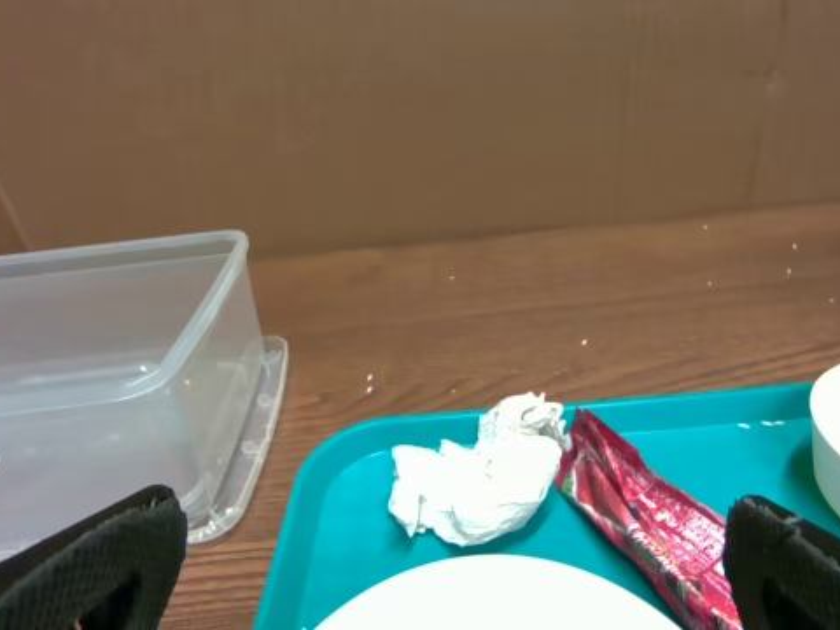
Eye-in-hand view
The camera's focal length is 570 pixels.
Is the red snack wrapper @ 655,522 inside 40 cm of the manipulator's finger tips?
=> yes
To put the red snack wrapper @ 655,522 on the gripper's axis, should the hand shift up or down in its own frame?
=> down
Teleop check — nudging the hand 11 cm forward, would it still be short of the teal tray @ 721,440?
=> yes
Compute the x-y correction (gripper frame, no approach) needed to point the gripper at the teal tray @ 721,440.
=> right by 15 cm / down by 14 cm
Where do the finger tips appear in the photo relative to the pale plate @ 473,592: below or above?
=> above
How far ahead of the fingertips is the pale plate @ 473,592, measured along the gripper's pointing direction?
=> 9 cm
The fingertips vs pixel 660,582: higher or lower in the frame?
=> higher
